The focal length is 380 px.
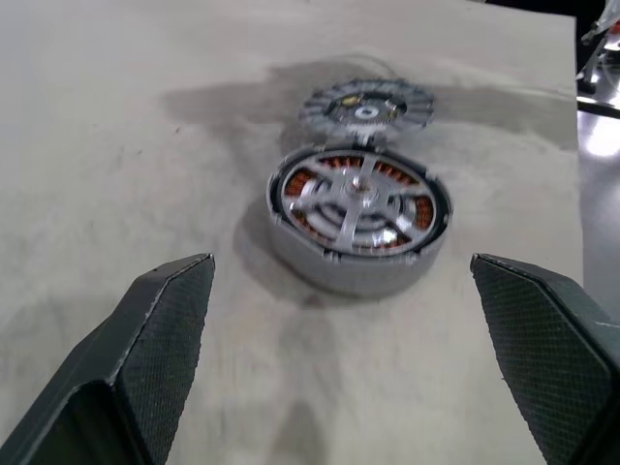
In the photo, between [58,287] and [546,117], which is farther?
[546,117]

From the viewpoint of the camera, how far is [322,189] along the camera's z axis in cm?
20.8

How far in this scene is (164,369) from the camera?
0.07 m

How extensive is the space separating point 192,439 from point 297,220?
10.4cm

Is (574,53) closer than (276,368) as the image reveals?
No

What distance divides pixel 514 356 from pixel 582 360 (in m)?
0.02

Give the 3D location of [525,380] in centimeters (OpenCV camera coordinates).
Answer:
(4.5, 3.1, 7.9)

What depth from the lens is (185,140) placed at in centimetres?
27.7

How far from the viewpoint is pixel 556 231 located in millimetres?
232

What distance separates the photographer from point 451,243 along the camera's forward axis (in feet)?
0.72

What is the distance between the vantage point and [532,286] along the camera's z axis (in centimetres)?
7.8

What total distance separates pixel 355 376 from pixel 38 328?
143mm

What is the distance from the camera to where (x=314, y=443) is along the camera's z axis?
14.3 centimetres

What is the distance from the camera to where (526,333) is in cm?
7.9

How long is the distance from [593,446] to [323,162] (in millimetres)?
183

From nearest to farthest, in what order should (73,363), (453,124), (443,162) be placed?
(73,363)
(443,162)
(453,124)

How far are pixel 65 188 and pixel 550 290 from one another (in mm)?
260

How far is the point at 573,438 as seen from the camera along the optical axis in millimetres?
65

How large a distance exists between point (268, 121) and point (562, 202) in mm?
216

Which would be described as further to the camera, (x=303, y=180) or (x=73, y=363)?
(x=303, y=180)

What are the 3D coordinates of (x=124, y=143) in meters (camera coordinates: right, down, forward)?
(-0.132, -0.065, 0.272)

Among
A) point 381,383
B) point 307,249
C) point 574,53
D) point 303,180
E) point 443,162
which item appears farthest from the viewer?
point 574,53

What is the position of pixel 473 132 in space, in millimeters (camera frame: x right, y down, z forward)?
(131, -82, 305)
